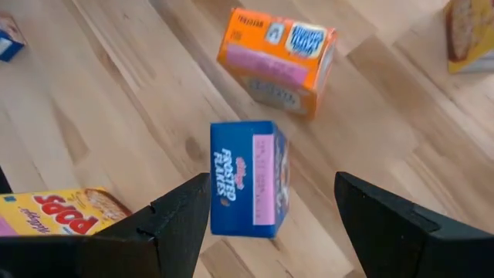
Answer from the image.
Between the orange-red box seen at (276, 62) and the blue cereal box seen at (248, 177), the one closer to the gripper's fingertips is the blue cereal box.
To line up with the yellow box seen at (54, 212), the gripper should sidestep left.
the blue cereal box seen at (248, 177) is the destination; in depth from the camera, the yellow box seen at (54, 212) goes closer
the on-screen vertical direction for getting the orange-red box seen at (276, 62) to the yellow box seen at (54, 212) is down
